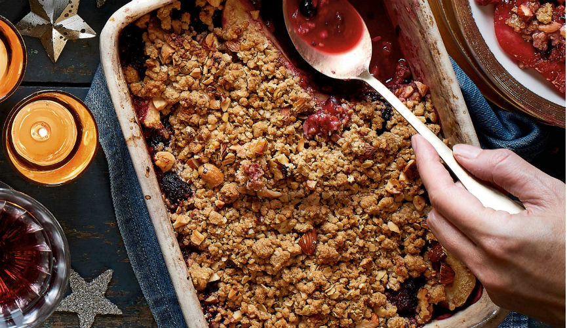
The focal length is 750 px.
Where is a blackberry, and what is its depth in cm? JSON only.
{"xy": [406, 297], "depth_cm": 48.9}
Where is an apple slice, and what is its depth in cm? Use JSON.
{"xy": [458, 284], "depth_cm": 48.7}
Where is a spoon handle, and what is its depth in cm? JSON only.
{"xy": [446, 153], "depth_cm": 44.6}
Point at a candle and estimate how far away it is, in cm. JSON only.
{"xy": [50, 138], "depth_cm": 51.3}
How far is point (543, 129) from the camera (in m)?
0.512
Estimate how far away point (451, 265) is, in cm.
48.7
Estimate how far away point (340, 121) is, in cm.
47.2
